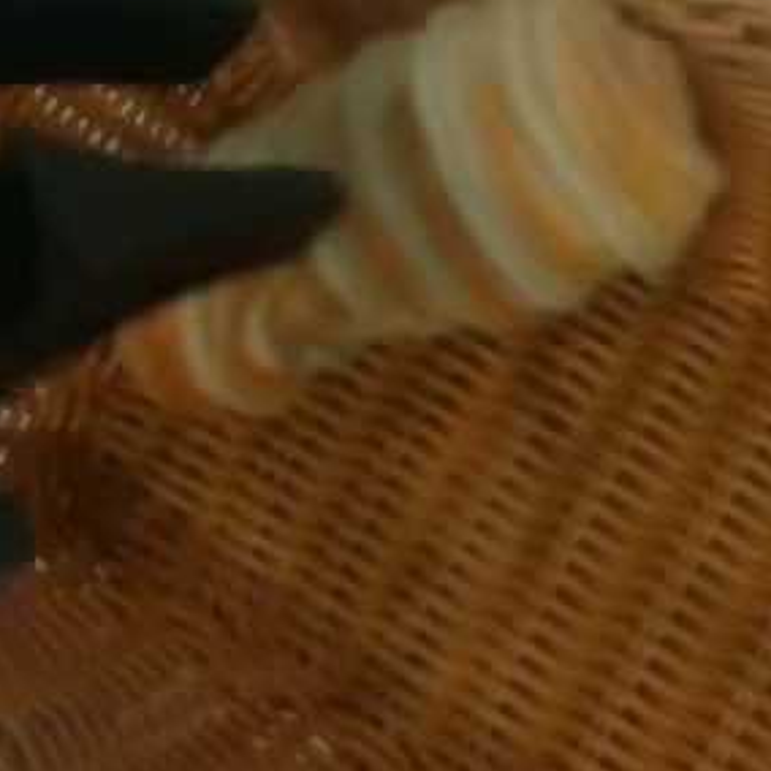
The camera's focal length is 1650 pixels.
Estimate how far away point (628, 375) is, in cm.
36.7
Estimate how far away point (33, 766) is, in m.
0.311
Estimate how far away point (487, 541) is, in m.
0.363
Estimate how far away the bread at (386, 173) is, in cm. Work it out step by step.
True size ≈ 5.9 cm
Opposite edges: (344, 63), (447, 332)
Apparent size = √((447 − 344)² + (332 − 63)²) = 288 px
Distance from the camera = focal length × true size / apparent size = 1650 × 5.9 / 288 = 33.8 cm
